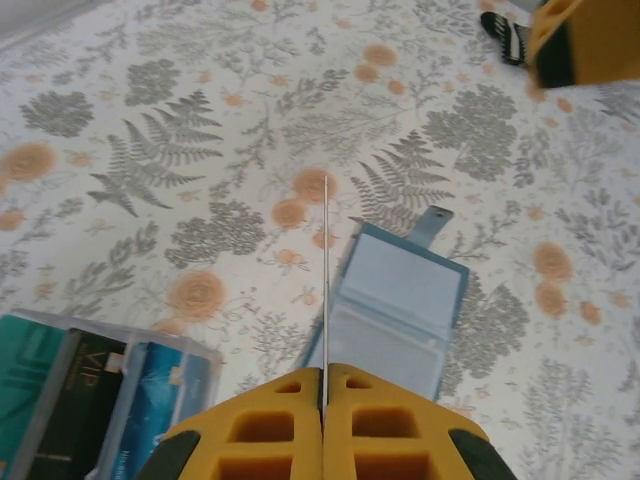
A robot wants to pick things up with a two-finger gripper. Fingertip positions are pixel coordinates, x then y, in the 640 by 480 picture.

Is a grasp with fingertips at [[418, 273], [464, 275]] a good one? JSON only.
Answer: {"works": false, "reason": "misses"}

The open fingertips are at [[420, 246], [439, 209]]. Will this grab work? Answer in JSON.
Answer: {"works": true}

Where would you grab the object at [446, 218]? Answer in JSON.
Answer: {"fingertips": [[408, 218], [449, 237]]}

